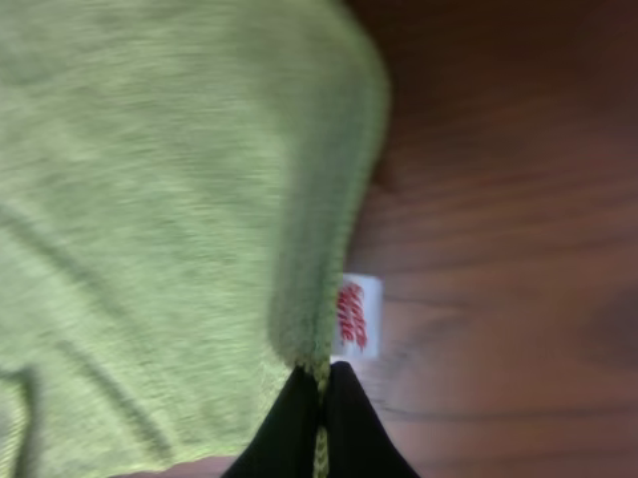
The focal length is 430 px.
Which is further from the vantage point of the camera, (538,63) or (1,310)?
(1,310)

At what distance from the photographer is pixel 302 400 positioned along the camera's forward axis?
75 millimetres

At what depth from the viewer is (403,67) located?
136 mm

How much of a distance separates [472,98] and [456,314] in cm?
7.6

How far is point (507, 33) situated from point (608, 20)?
29 mm

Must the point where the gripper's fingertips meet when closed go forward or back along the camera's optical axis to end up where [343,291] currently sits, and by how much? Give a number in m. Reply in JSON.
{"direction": "forward", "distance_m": 0.061}

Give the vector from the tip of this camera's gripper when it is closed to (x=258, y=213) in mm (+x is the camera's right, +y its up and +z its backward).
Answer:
(-21, 43, -55)

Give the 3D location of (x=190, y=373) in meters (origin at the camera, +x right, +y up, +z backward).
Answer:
(-0.050, -0.053, -0.168)

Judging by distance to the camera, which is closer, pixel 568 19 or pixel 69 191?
pixel 568 19

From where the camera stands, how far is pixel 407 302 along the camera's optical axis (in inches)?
6.28

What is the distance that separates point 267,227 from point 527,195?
0.292 feet

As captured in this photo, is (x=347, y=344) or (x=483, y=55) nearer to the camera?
(x=483, y=55)

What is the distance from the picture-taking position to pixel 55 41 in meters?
0.136

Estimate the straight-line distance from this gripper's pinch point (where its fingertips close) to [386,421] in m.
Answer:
0.094

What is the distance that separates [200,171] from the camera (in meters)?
0.147

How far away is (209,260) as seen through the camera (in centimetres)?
15.6

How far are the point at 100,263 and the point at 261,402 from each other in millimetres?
81

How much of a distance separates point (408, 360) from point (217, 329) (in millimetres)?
74

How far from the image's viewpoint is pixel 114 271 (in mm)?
159

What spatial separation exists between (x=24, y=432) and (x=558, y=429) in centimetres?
22.2

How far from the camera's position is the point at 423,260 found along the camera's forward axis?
15.4 cm

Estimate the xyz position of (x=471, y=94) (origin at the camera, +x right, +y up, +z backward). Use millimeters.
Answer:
(48, 46, -137)

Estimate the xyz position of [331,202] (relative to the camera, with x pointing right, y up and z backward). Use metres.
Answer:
(0.004, 0.012, -0.146)

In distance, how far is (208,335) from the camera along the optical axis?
164 millimetres

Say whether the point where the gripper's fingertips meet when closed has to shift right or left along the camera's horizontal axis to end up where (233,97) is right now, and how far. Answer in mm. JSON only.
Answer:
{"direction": "left", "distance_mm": 27}
